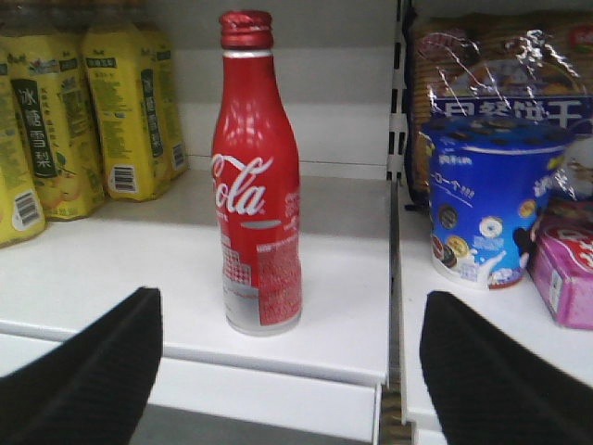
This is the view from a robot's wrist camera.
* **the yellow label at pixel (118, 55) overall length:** 176 mm
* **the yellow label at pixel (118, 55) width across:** 60 mm
